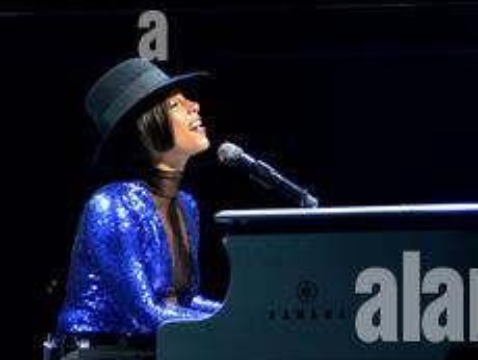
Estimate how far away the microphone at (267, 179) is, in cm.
655.1
